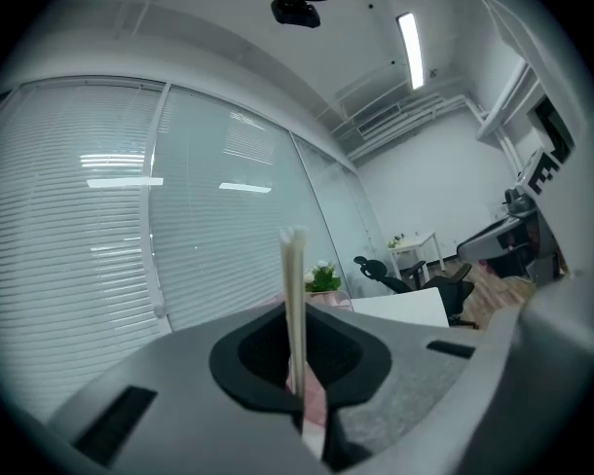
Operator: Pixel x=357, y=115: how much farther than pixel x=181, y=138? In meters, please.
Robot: It's 2.05m farther away.
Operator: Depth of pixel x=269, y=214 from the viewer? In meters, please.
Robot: About 0.72m from the camera.
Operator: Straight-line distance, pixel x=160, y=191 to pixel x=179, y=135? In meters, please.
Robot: Straight line: 0.29m.
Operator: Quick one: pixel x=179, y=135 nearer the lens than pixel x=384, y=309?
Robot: Yep
